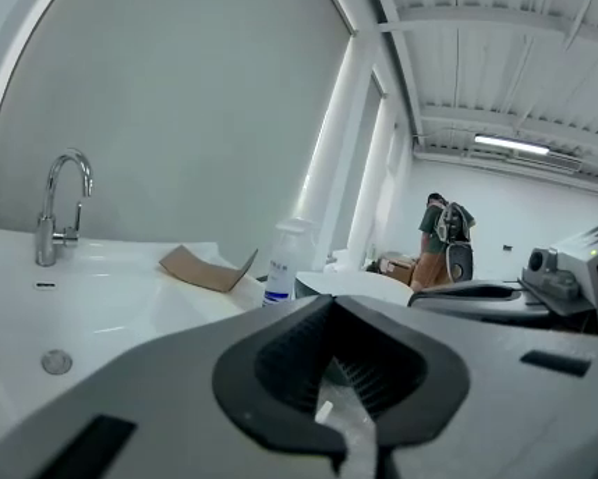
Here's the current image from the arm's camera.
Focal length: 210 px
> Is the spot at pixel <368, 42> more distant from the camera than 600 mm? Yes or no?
Yes.
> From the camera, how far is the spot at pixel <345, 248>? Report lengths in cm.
Its depth is about 254.1 cm.
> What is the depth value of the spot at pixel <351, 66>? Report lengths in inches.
I'd say 51.6 in.
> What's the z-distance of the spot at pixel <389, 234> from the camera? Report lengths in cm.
I'd estimate 336.8 cm.
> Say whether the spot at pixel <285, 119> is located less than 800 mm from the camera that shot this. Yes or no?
No.
